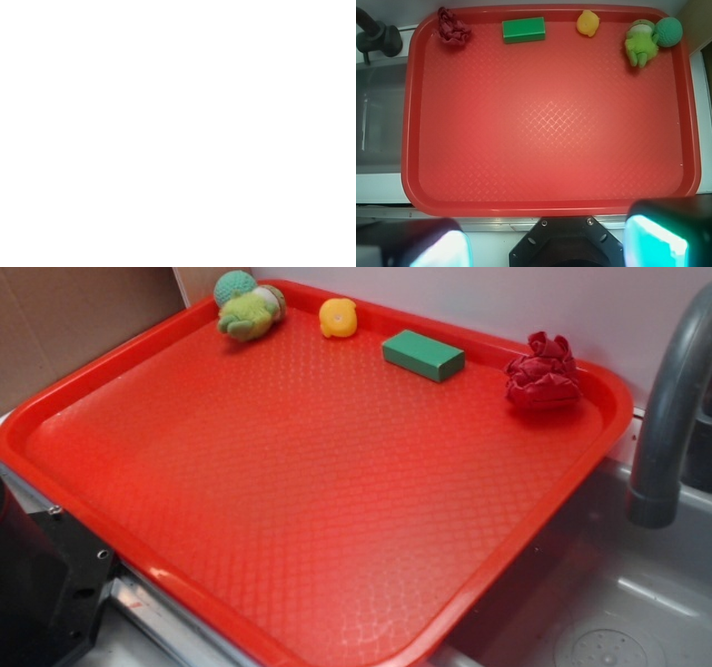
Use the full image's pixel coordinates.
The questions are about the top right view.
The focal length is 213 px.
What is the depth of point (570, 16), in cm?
30.6
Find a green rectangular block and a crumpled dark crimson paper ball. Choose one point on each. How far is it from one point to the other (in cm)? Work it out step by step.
Green rectangular block: at (524, 29), depth: about 29.9 cm
Crumpled dark crimson paper ball: at (451, 27), depth: about 28.6 cm
Difference in the image plane: about 10.3 cm
Depth difference = 29.9 - 28.6 = 1.3 cm
Straight-line distance = sqrt(difference in the image plane^2 + depth difference^2) = sqrt(10.3^2 + 1.3^2) = 10.4 cm
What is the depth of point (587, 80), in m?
0.306
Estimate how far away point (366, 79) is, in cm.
31.5
